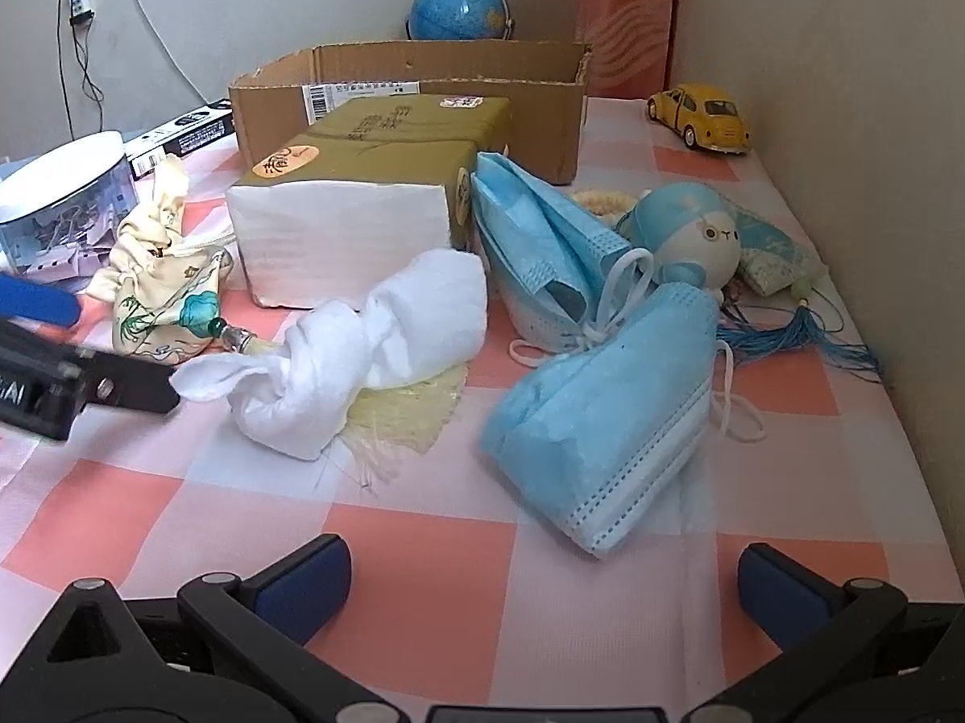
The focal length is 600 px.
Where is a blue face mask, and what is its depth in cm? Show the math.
Pixel: (591, 433)
Edge pixels: (568, 355), (688, 459)
Apparent size = √((688 - 568)² + (459 - 355)²) = 159 px
True size ≈ 4.4 cm
Distance from the camera = focal length · true size / apparent size = 600 · 4.4 / 159 = 16.6 cm
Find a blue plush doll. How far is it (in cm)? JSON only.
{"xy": [685, 223], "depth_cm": 22.7}
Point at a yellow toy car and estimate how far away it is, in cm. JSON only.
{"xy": [698, 113], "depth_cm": 40.4}
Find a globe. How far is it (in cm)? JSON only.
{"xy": [457, 5], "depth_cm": 94.2}
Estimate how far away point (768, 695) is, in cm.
5.9
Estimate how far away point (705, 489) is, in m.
0.177
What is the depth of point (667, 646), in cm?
13.8
